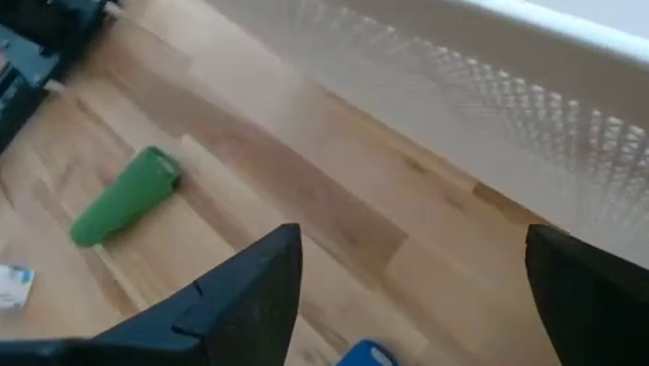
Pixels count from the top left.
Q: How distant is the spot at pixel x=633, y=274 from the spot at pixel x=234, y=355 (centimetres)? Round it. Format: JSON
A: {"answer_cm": 7}
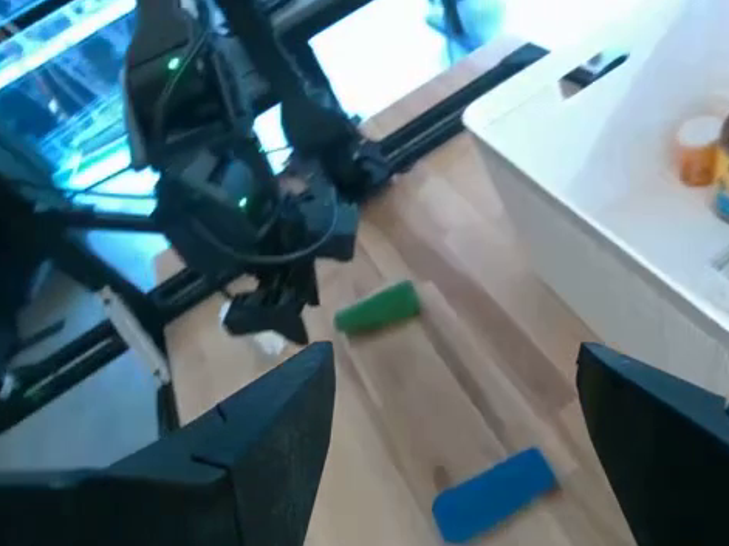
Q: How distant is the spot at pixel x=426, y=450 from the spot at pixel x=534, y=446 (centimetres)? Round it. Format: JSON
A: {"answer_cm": 11}
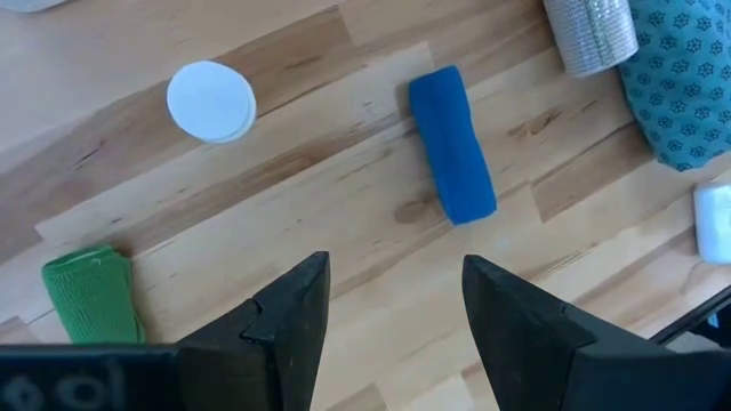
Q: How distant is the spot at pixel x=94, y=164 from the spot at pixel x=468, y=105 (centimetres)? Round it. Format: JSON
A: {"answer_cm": 25}
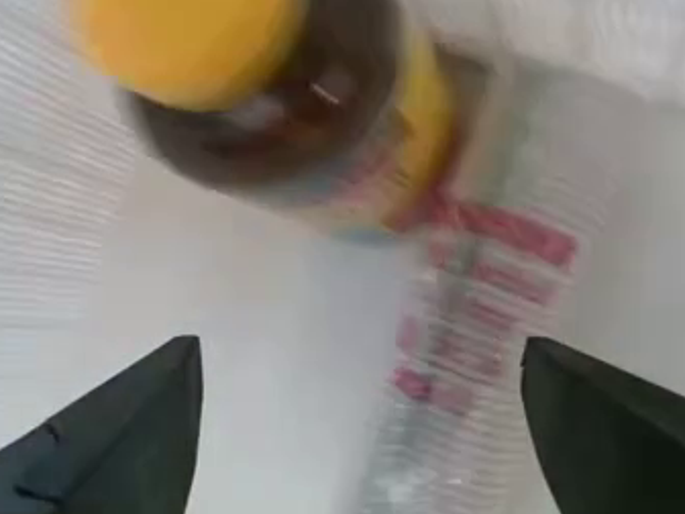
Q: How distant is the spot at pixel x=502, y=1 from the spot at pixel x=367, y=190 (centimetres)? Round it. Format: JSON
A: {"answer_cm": 7}
